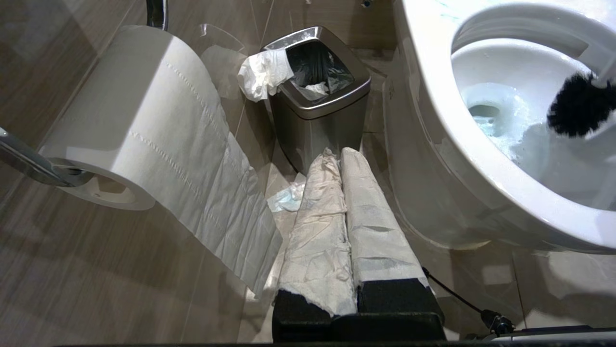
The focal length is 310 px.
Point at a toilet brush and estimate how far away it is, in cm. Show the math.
Pixel: (583, 106)
Edges: (574, 74), (599, 125)
Size in the image = √((599 - 574)² + (125 - 74)²) = 57 px
True size ≈ 9.4 cm
Depth = focal length · true size / size in the image = 310 · 9.4 / 57 = 51.1 cm
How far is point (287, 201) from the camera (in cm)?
81.4
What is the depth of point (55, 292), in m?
0.235
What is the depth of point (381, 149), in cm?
90.1
